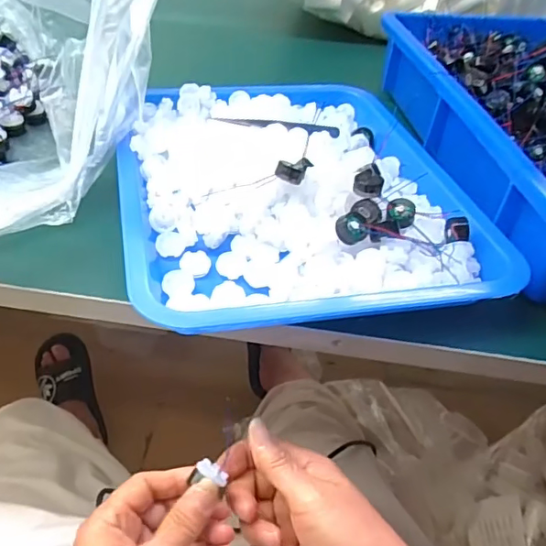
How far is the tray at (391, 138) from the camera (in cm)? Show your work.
Opposite edges: (128, 302), (522, 257)
Physical size ≈ 32.0 cm
Size in pixels = sqrt((522 - 128)^2 + (302 - 257)^2) = 397 px
Focal length ≈ 540 px
Depth = focal length * physical size / size in pixels = 540 * 32.0 / 397 = 43.5 cm
